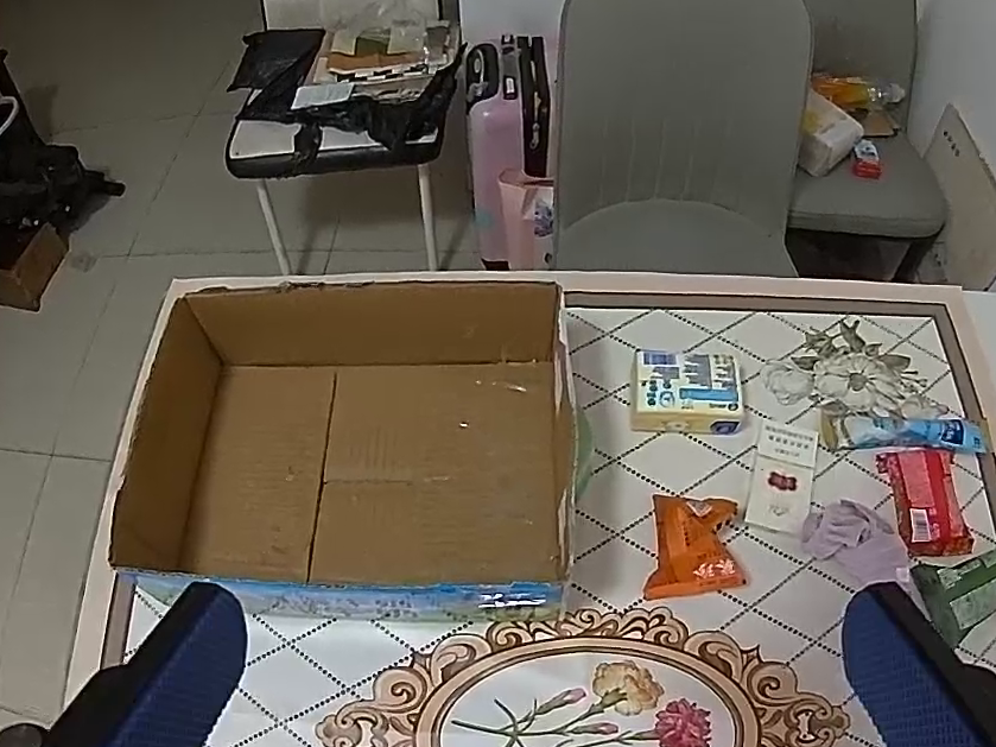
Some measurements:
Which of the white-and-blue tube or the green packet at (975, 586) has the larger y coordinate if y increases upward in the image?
The white-and-blue tube.

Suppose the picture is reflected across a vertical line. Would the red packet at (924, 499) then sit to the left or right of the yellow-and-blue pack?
Left.

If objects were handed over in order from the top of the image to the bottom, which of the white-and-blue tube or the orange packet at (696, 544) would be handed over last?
The orange packet.

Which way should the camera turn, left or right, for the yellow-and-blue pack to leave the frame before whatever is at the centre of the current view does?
Left.

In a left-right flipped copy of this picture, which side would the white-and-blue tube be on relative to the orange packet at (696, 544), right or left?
Left.

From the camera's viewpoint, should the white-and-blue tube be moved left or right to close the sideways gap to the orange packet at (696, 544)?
Left.

